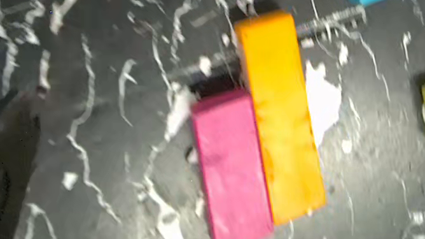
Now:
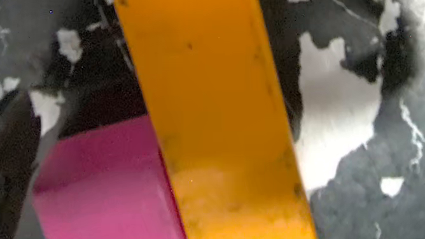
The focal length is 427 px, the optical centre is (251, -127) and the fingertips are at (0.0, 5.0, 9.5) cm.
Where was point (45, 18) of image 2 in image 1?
[196, 51]
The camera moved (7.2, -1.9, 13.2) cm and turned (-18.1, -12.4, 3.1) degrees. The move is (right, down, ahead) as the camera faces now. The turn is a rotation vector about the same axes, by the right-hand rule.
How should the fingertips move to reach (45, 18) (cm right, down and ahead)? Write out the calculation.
Match in image 1: (196, 51)
Lens distortion: small
Without the rotation = (196, 51) rotated by (18.1, 12.4, -3.1) degrees = (296, -94)
Shift in x = 296 - 45 = 251 px
Pixels from centre = 296 - 251 = 45 px
Depth = (focal length * move right - pixels from centre * move ahead) / shift = (427 * 7.2 - 45 * 13.2) / 251 = (3074.4 - 594) / 251 = 2480.4 / 251 = 9.9 cm
Right of the camera ~ -4.7 cm
Down from the camera ~ 3.1 cm
Offset = (right, down, depth) - fingertips = (-4.7, 3.1, 9.9) - (0.0, 5.0, 9.5) = (-4.7, -1.9, 0.4) cm
Between the fingers? maybe
